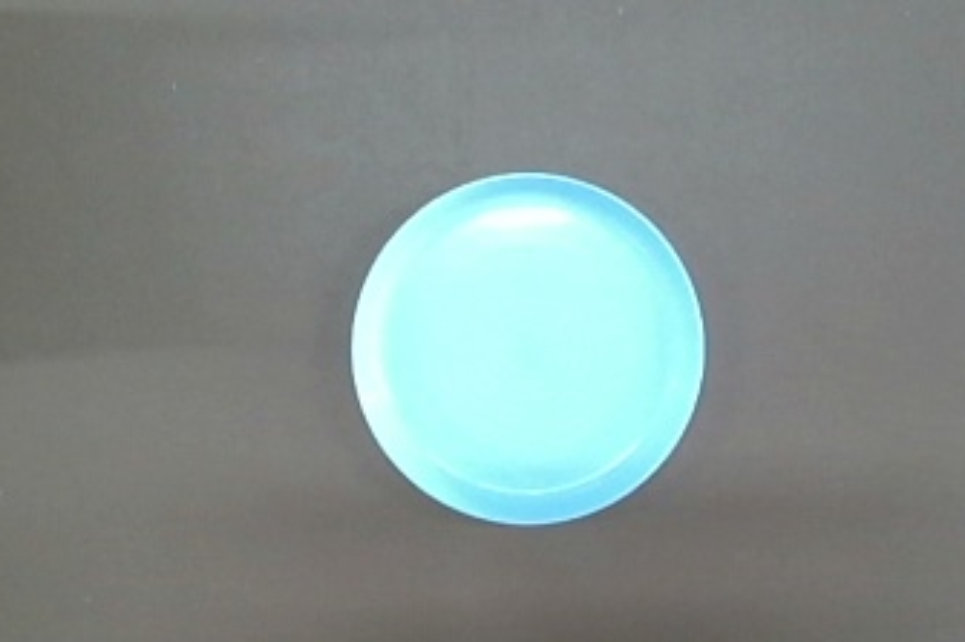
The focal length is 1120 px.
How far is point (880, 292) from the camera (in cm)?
59.2
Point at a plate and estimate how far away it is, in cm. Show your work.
Pixel: (528, 329)
Edge pixels: (352, 348), (704, 348)
Apparent size = 704 - 352 = 352 px
True size ≈ 18.6 cm
Distance from the camera = focal length · true size / apparent size = 1120 · 18.6 / 352 = 59.2 cm
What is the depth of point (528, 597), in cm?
62.5
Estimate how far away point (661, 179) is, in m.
0.59
